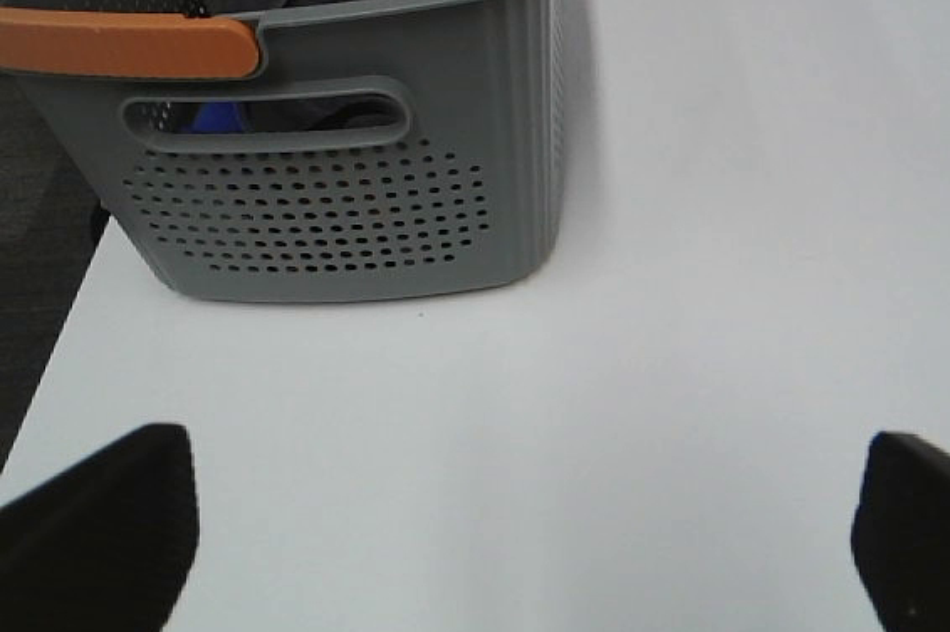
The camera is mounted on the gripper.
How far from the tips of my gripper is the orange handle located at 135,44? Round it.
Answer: 0.27m.
